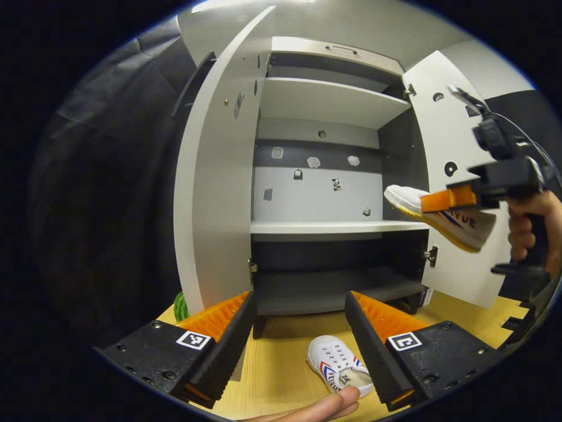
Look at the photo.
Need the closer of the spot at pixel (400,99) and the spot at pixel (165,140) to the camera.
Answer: The spot at pixel (400,99).
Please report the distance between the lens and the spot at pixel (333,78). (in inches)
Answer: 20.8in.
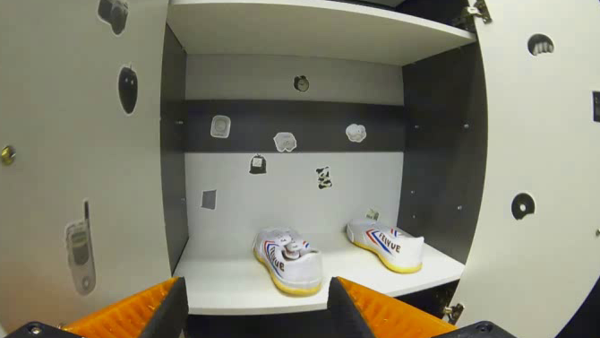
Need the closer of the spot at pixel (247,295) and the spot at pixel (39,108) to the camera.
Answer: The spot at pixel (39,108).
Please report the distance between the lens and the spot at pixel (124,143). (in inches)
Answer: 8.2in.
